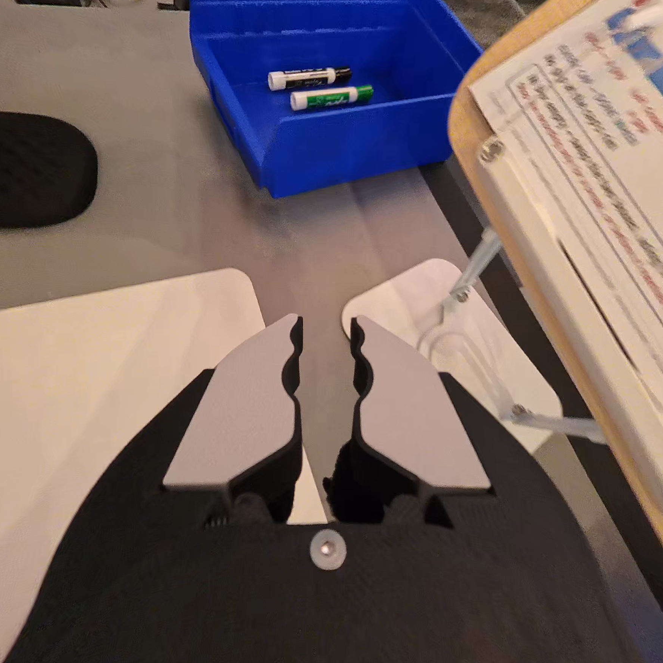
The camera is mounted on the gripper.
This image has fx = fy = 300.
Measured from the camera, is the grey table @ <202, 227> farther than the whiteboard @ <85, 368>? yep
Camera-to-surface at <465, 128> range? 7.9 inches
quick q: the surface at <30, 316> under 5 inches from the cam? nope
